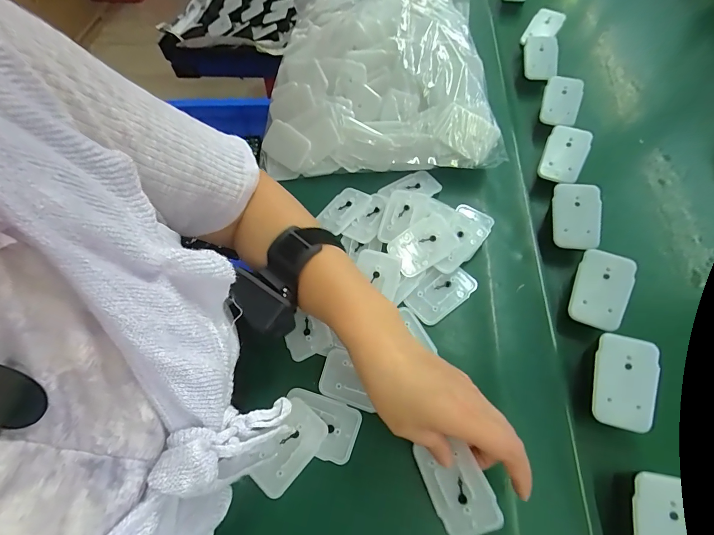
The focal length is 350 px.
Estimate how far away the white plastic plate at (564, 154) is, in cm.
38.9
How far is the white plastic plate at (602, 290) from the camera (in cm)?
30.6
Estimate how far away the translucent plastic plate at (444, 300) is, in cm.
34.4
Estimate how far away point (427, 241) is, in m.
0.352
